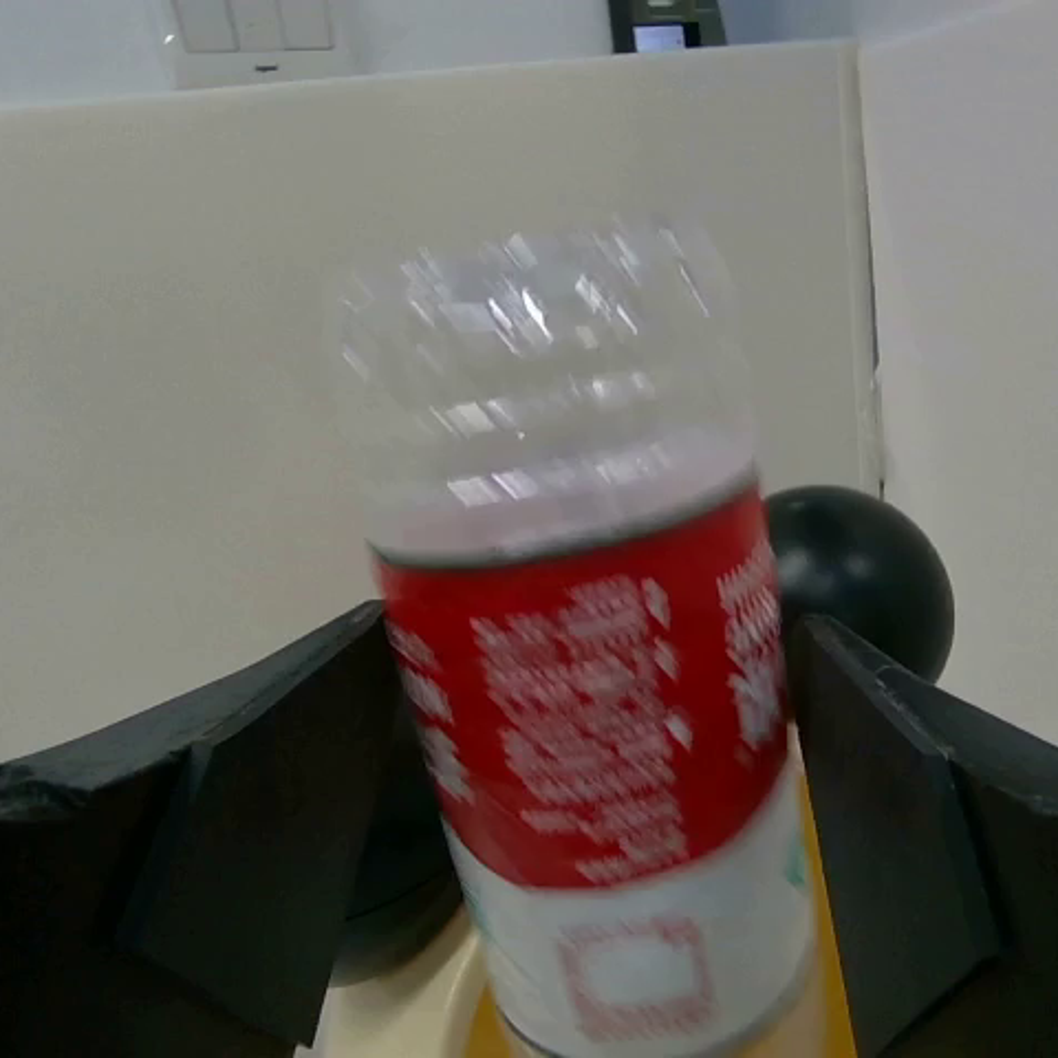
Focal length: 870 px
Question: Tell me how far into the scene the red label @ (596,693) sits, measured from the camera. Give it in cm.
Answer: ~11.5 cm.

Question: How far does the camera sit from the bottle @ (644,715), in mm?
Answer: ~118 mm.

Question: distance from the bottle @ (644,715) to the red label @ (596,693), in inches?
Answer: ~0.3 in.

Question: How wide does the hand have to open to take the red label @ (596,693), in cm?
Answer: ~5.4 cm.

